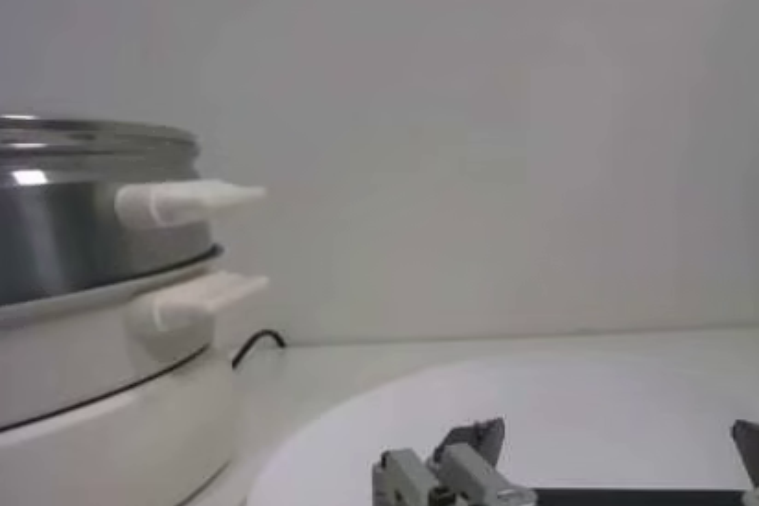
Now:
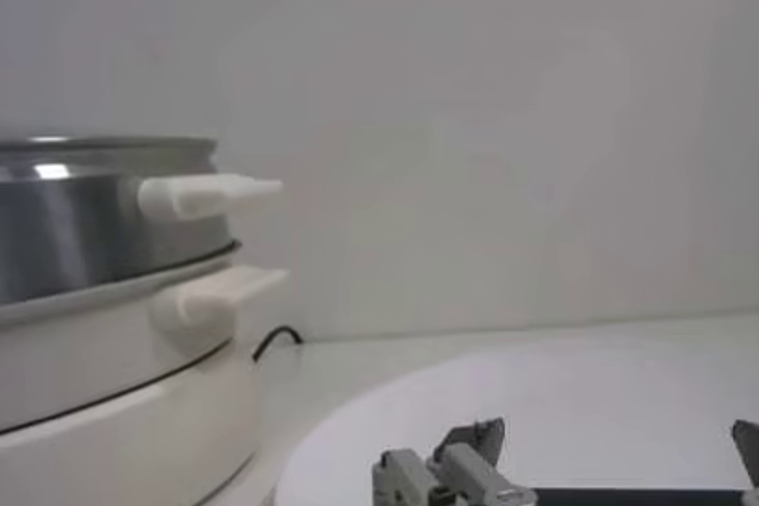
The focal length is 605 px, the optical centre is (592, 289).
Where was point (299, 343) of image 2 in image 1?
[282, 346]
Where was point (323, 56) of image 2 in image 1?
[314, 60]
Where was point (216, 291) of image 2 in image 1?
[194, 298]
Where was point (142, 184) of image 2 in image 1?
[120, 192]
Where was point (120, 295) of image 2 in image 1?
[95, 301]
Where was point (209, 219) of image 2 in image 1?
[189, 226]
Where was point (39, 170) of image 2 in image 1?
[16, 176]
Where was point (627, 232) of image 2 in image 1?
[614, 245]
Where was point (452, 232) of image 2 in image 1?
[439, 240]
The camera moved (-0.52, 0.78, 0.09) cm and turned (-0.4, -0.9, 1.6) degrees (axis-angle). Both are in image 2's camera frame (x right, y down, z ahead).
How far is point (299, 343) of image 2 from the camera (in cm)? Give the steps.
In image 1: (282, 346)
Lens distortion: small
With the camera's turn undone = (282, 346) rotated by (0.4, 0.9, -1.6) degrees = (296, 350)
Disparity in y = 350 − 343 = 7 px, too small to triangulate
Estimated depth ≈ 68.1 cm
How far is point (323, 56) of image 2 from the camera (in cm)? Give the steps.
In image 1: (314, 60)
Lens distortion: small
With the camera's turn undone = (314, 60) rotated by (0.4, 0.9, -1.6) degrees = (318, 65)
Disparity in y = 65 − 56 = 9 px, too small to triangulate
Estimated depth ≈ 60.7 cm
